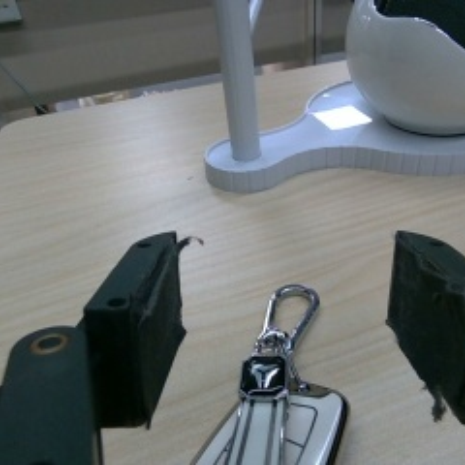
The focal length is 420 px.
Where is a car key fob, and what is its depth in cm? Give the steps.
Position in the image: (270, 411)
Edges: (242, 372), (345, 421)
Size in pixels = √((345 - 242)² + (421 - 372)²) = 114 px
True size ≈ 3.6 cm
Distance = focal length × true size / size in pixels = 420 × 3.6 / 114 = 13.3 cm
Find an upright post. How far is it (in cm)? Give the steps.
Position in the image: (237, 78)
Edges: (223, 80), (254, 79)
Size in pixels = √((254 - 223)² + (80 - 79)²) = 31 px
True size ≈ 1.9 cm
Distance = focal length × true size / size in pixels = 420 × 1.9 / 31 = 25.7 cm
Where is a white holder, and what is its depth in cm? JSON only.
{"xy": [371, 146], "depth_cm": 28.4}
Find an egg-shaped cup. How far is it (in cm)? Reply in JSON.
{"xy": [450, 66], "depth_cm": 23.9}
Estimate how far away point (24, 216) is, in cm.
27.5
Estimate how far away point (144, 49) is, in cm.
143.8
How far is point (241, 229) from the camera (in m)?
0.245
